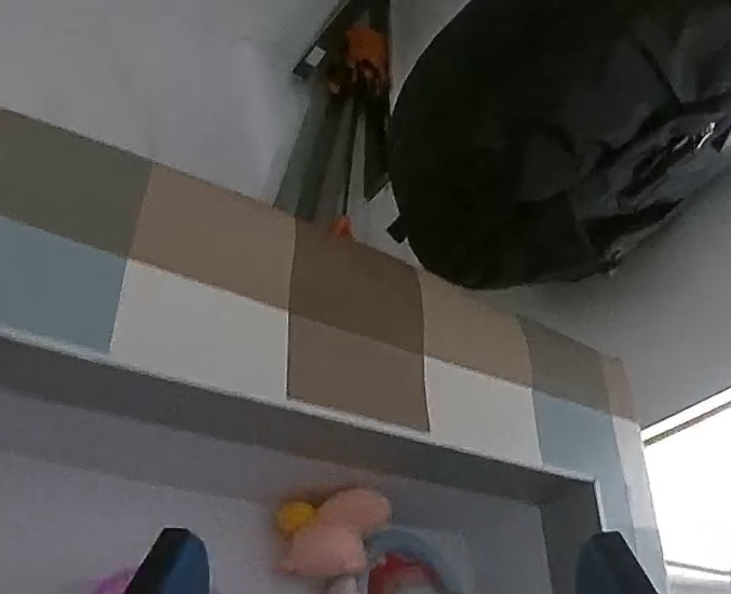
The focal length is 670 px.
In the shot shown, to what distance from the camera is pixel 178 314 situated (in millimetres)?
220

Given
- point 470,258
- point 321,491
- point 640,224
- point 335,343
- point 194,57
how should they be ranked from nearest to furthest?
point 321,491, point 335,343, point 640,224, point 470,258, point 194,57

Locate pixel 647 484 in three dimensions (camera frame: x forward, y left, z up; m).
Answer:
(0.325, -0.152, -0.098)

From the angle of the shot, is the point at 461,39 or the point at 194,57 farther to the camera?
the point at 194,57

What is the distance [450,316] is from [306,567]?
0.490 ft

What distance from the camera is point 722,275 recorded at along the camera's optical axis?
445 mm

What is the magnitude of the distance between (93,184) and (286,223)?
82mm

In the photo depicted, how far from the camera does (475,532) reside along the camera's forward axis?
227 millimetres

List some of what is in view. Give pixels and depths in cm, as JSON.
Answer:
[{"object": "tray", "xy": [271, 432], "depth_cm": 15.7}]

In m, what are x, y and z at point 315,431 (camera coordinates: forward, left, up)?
(0.159, 0.012, -0.032)

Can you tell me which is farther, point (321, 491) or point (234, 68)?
point (234, 68)

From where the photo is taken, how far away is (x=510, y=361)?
0.309 metres

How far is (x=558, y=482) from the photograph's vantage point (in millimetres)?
196

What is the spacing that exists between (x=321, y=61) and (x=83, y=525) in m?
1.013

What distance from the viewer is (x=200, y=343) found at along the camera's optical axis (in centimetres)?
21.9

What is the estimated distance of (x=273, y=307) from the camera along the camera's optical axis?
246 millimetres

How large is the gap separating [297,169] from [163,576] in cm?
90.5

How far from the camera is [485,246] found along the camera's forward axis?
20.29 inches
